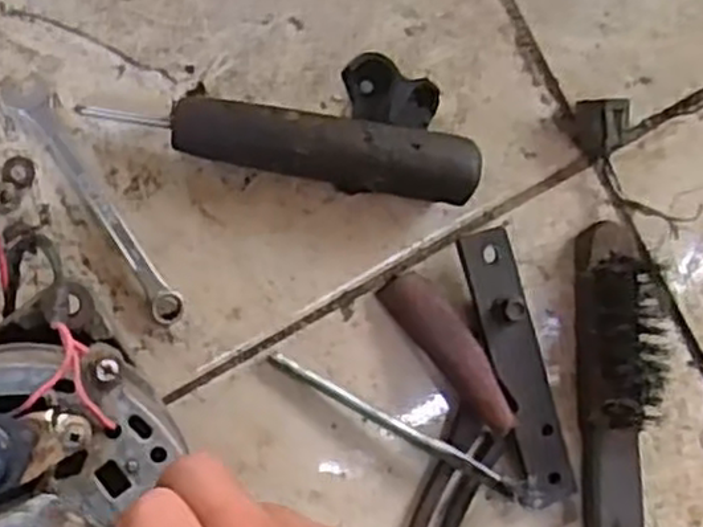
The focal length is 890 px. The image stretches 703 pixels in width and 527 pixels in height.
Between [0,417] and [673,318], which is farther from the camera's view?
[673,318]

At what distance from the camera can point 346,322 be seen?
1.675ft

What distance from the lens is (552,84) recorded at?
548mm

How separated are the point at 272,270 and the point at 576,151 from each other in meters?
0.196

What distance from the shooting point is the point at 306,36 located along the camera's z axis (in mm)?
507

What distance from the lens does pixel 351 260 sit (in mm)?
513

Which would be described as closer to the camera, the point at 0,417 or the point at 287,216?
the point at 0,417

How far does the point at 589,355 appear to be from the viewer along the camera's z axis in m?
0.530

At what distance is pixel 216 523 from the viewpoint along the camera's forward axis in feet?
0.899

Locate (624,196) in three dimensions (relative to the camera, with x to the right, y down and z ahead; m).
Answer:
(0.157, -0.039, 0.551)

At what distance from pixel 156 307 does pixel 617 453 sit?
0.888 ft

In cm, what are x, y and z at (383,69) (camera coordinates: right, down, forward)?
(1.7, -10.9, 51.1)

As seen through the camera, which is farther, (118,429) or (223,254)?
(223,254)

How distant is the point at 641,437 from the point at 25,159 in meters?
0.388

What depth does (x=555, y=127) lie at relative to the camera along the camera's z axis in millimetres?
548

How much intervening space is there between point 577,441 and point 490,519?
0.069 metres

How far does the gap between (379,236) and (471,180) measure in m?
0.062

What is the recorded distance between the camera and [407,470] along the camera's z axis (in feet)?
1.673

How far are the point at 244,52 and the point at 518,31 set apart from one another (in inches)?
6.43

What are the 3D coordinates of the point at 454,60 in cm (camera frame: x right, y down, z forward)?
(5.8, -11.6, 52.8)

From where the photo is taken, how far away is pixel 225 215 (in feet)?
1.612

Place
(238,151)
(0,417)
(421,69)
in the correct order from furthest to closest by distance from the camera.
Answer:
(421,69) → (238,151) → (0,417)

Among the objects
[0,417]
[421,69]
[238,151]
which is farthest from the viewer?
[421,69]
